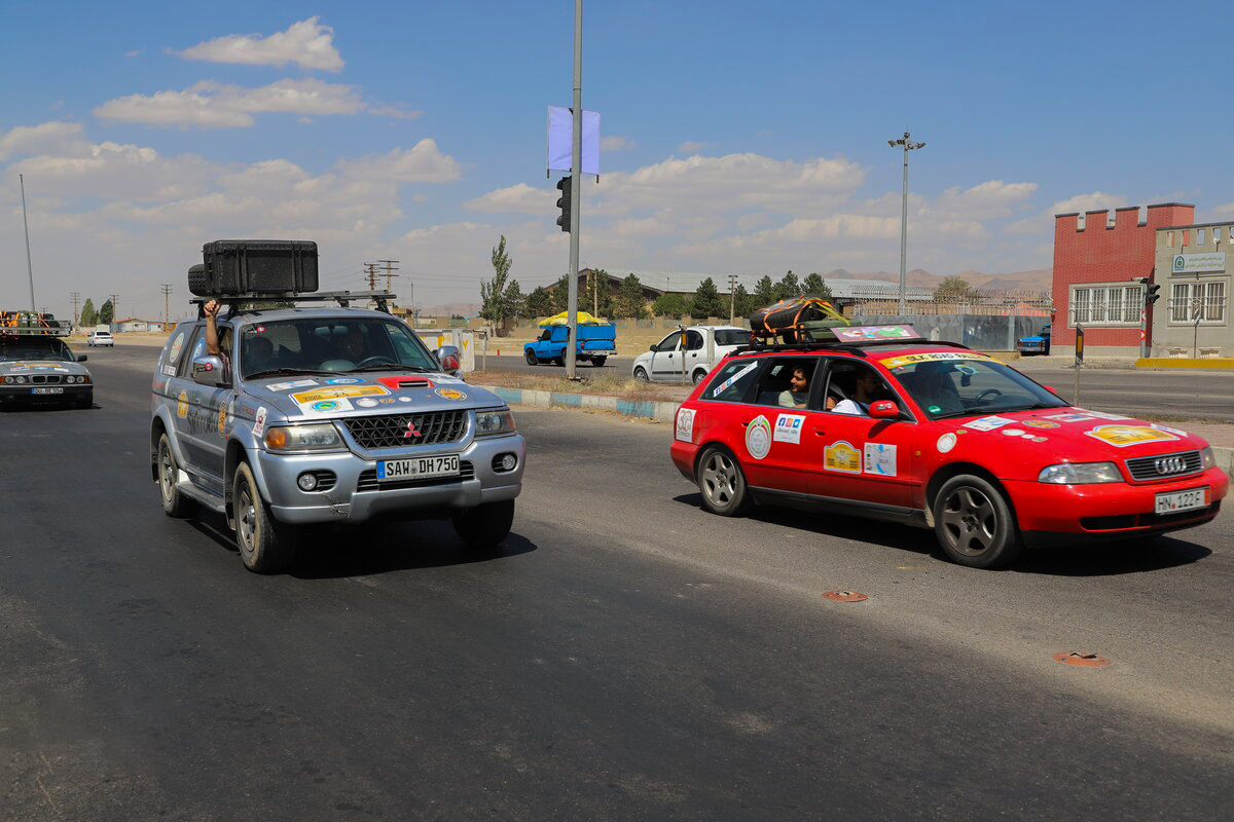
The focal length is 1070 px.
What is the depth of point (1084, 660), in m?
4.969
